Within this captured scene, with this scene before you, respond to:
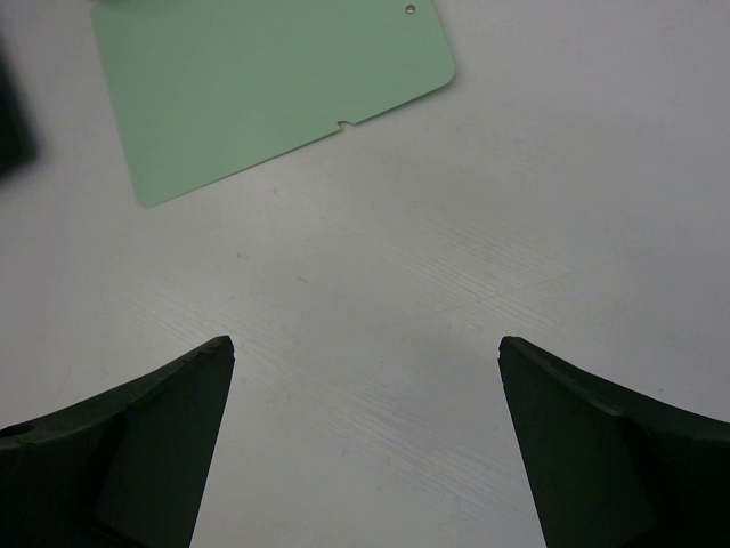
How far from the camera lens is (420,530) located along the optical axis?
349 mm

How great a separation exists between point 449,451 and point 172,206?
0.321 metres

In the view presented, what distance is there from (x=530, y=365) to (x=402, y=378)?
0.812 ft

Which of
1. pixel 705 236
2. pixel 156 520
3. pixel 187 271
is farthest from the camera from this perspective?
pixel 187 271

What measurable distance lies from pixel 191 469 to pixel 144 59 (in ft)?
1.437

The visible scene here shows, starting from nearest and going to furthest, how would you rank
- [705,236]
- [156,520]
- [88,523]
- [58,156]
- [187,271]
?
[88,523], [156,520], [705,236], [187,271], [58,156]

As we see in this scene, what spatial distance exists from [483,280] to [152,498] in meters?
0.297

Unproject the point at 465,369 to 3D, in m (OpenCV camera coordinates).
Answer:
(0.075, 0.072, 0.352)

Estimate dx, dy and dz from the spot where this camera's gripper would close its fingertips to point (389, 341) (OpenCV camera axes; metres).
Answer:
(0.017, 0.029, 0.215)

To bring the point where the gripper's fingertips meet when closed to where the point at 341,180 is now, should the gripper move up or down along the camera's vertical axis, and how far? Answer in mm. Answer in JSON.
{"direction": "up", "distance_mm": 105}

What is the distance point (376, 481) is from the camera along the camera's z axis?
1.173 feet

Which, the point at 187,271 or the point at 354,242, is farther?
the point at 187,271

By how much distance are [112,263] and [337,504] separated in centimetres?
29.6

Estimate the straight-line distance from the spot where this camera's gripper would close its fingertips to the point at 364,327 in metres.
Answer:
0.220

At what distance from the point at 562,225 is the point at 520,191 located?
0.042 meters

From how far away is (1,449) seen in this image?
61 mm

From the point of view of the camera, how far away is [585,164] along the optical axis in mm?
347

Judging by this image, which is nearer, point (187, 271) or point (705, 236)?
point (705, 236)

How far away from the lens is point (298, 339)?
378mm

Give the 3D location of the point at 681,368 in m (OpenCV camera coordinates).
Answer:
(0.228, 0.067, 0.325)

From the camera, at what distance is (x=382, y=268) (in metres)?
0.369

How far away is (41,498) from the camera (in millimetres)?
63

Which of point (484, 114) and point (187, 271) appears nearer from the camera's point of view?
point (484, 114)

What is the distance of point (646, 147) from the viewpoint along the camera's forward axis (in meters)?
0.340

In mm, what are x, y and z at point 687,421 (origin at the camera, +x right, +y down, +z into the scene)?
(54, 25, 76)

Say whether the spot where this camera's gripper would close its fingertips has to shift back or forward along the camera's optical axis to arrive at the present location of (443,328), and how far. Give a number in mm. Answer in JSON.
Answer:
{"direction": "forward", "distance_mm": 208}

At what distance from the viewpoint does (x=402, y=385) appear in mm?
360
